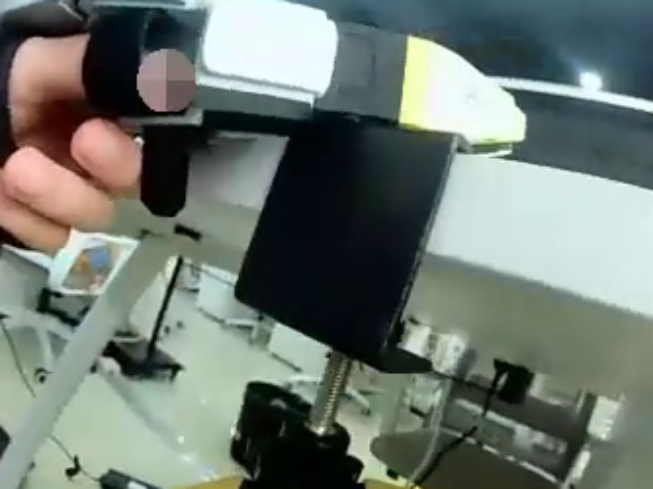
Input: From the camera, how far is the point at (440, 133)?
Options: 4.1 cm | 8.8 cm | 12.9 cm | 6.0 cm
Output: 8.8 cm
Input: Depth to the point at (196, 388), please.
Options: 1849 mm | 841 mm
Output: 1849 mm
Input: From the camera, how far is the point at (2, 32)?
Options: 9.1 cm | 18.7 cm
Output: 9.1 cm
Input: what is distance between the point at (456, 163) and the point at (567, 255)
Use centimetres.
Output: 3.2 cm.
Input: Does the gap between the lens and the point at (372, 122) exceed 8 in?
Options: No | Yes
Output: No
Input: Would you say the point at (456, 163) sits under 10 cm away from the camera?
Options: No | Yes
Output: Yes
